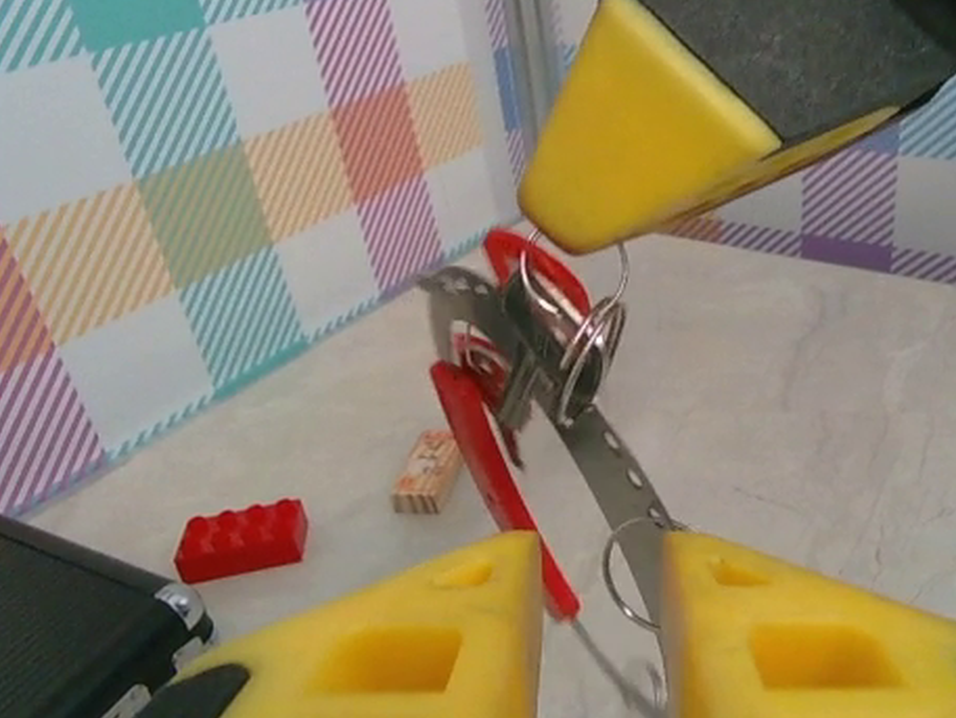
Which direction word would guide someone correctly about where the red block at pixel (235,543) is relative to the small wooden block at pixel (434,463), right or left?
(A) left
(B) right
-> (A)
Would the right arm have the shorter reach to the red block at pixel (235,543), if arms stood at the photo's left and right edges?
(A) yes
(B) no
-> (B)
